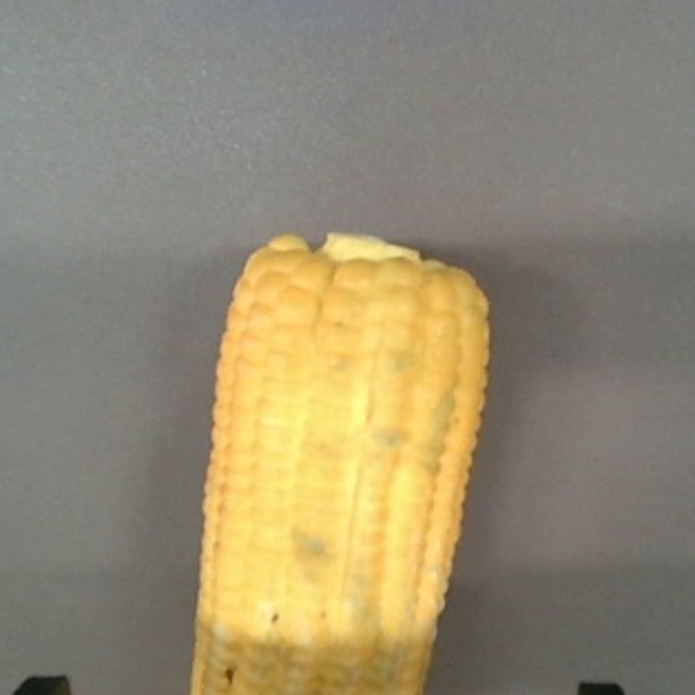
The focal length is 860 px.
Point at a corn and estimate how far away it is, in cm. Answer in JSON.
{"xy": [350, 375], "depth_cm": 14.8}
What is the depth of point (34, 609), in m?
0.212
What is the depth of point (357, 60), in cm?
17.7
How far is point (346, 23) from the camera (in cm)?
17.6
